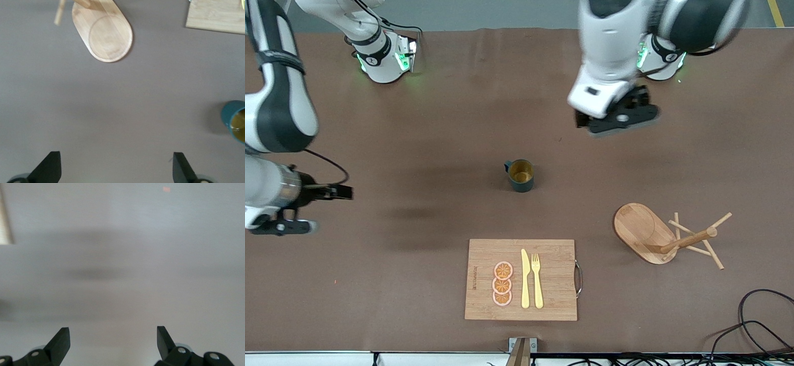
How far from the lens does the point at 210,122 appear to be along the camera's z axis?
1.595ft

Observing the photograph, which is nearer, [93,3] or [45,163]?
[45,163]

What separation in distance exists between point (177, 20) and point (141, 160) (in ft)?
1.31

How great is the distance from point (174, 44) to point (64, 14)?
0.34 meters

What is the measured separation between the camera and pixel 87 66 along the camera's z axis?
56.8 centimetres

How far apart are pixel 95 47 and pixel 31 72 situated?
247 millimetres

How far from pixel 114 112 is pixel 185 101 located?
0.20m

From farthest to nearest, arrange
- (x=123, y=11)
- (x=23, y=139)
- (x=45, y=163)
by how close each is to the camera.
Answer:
(x=23, y=139), (x=123, y=11), (x=45, y=163)

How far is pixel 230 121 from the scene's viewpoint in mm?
407

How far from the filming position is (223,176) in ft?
1.60

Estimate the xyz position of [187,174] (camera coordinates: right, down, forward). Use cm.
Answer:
(4.0, 5.1, 11.5)

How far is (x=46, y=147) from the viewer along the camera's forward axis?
643mm

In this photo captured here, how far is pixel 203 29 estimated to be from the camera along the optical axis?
1.509 feet

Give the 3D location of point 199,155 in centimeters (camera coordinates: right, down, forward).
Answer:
(20.7, 17.2, 50.2)

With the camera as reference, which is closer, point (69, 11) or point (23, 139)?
point (69, 11)

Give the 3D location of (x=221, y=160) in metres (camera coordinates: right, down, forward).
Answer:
(0.259, 0.182, 0.487)

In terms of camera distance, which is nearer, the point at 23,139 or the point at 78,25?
the point at 78,25

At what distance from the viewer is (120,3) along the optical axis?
0.52 m

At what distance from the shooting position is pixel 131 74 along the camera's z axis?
53.2cm

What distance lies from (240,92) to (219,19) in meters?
0.18

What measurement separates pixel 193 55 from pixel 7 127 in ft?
2.16

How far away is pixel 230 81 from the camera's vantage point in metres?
0.46

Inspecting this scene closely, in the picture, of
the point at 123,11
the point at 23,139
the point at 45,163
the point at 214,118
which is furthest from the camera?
the point at 23,139
